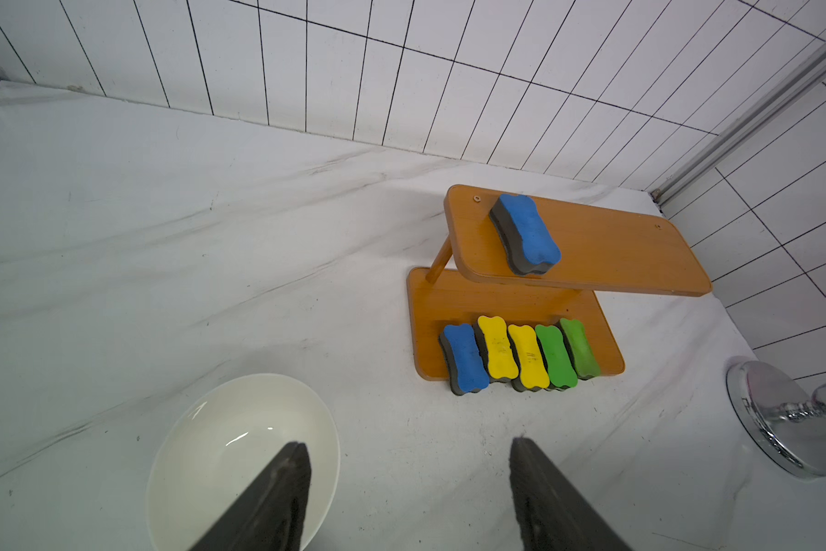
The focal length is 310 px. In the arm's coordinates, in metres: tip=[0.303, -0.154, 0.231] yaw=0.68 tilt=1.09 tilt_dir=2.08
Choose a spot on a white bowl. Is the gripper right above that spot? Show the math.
White bowl: at (230, 430)
Going straight down, the gripper lands at: (335, 478)
Gap right in the picture ≈ -0.086 m
Gap up in the picture ≈ 0.035 m
Picture right, in the arm's axes = (cos(yaw), sin(yaw)) = (cos(0.68), sin(0.68)) = (0.778, 0.629)
Picture up, in the arm's axes = (-sin(yaw), cos(yaw)) = (-0.629, 0.778)
Move = gap right · picture right + gap up · picture up = -0.086 · (0.778, 0.629) + 0.035 · (-0.629, 0.778) = (-0.089, -0.027) m
New position = tip + move = (0.303, -0.154) + (-0.089, -0.027) = (0.214, -0.181) m
Length of the move = √((-0.089)² + (-0.027)²) = 0.093 m
Lined up (within 0.02 m)? 0.093 ≥ 0.02, so no
